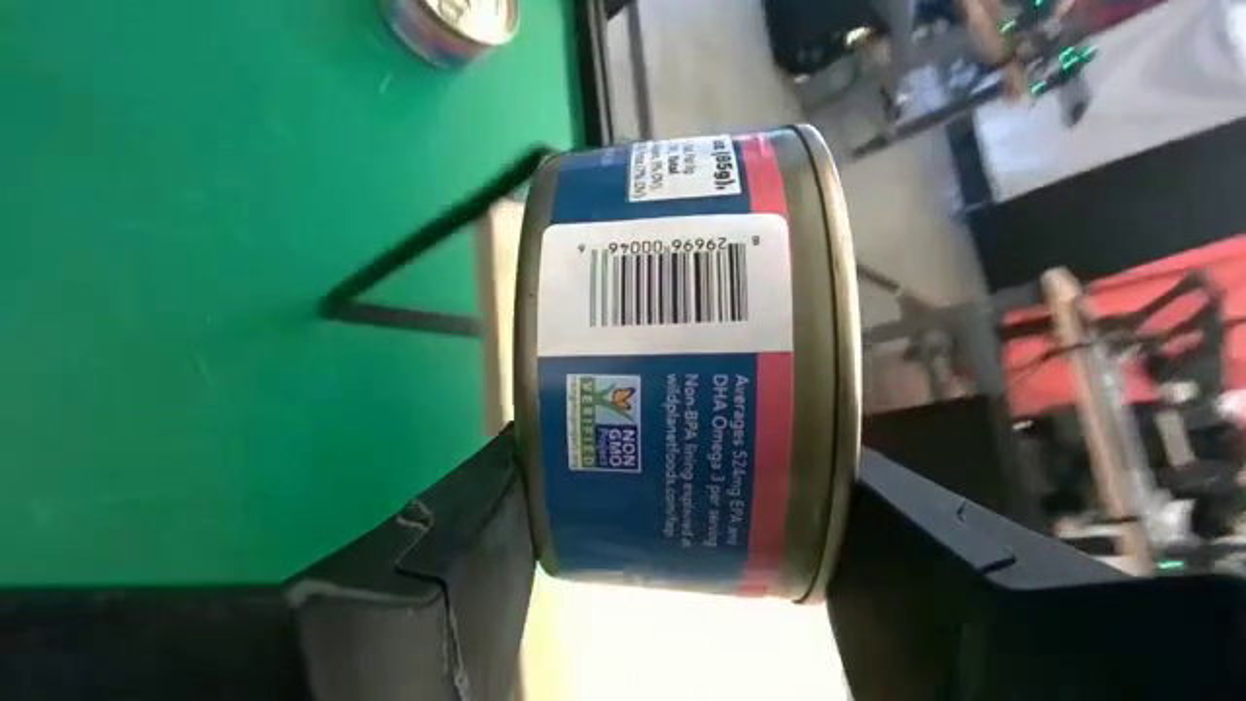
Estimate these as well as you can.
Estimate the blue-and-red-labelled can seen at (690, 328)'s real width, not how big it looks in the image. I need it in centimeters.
4.4
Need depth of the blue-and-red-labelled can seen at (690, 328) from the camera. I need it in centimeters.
8.1
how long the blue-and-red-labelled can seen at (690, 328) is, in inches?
2.6
